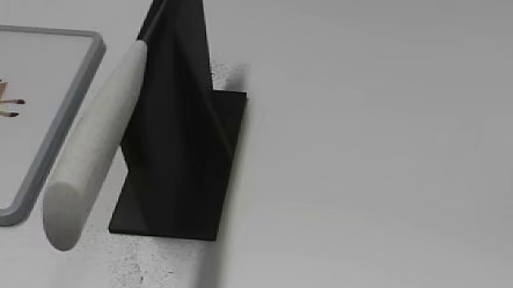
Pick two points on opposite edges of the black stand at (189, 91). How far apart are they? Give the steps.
True size: about 17.0 cm
Endpoints: (164, 236), (203, 11)
Size in pixels = sqrt((203 - 164)^2 + (236 - 11)^2) = 228 px
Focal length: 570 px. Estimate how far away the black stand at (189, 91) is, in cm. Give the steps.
Distance = focal length * true size / size in pixels = 570 * 17.0 / 228 = 42.5 cm
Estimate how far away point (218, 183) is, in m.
0.43
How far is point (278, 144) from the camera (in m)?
0.46
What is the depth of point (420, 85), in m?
0.50
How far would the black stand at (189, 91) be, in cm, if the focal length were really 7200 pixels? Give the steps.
Distance = focal length * true size / size in pixels = 7200 * 17.0 / 228 = 536.8 cm
